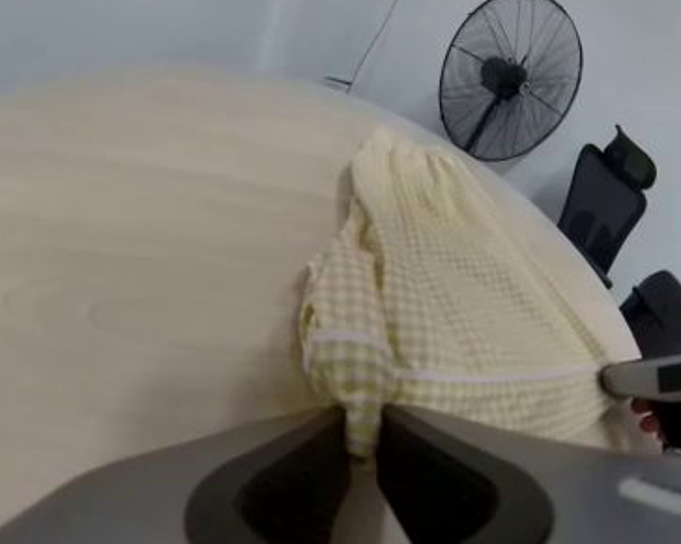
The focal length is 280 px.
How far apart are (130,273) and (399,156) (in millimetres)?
267

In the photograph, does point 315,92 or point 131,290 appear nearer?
point 131,290

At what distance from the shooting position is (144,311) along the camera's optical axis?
107mm

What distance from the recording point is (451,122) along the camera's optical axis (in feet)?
3.427

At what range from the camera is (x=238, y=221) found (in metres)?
0.170

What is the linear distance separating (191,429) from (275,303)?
0.068m

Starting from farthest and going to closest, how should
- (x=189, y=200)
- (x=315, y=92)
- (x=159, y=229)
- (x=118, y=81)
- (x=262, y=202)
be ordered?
1. (x=315, y=92)
2. (x=118, y=81)
3. (x=262, y=202)
4. (x=189, y=200)
5. (x=159, y=229)

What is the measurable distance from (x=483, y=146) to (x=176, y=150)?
1371 mm

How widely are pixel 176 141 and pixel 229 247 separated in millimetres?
147

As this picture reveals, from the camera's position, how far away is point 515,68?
89.2 cm

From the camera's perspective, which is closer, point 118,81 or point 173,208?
point 173,208

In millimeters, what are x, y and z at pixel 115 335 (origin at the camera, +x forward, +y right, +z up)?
(94, -90, -25)

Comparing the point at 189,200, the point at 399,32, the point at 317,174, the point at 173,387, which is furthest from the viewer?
the point at 399,32

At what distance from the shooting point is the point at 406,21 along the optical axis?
121.8 cm

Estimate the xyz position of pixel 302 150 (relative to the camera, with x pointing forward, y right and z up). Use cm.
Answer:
(28.4, -4.1, 13.0)

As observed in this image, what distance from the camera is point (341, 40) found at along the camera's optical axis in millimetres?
1183

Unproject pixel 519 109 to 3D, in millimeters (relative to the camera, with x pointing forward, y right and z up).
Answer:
(1039, 815, 750)

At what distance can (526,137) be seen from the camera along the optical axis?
1.125 metres

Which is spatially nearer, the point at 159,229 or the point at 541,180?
the point at 159,229

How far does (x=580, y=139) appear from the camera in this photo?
3.620ft

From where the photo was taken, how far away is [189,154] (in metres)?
0.208

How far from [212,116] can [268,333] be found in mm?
282

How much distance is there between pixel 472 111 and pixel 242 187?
1.279 m
